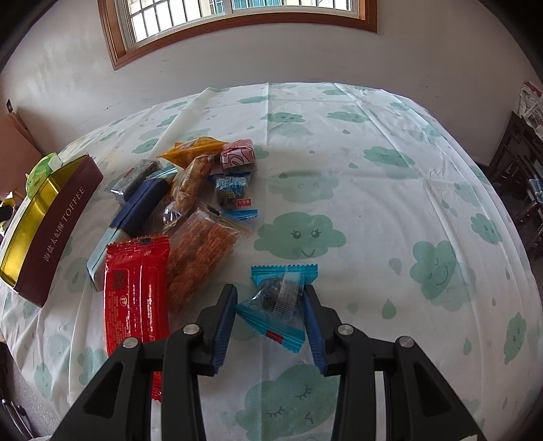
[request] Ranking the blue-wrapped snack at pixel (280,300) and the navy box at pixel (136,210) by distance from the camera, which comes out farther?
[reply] navy box
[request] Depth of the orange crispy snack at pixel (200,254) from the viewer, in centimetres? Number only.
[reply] 13.3
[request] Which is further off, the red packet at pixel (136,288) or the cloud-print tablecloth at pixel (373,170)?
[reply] cloud-print tablecloth
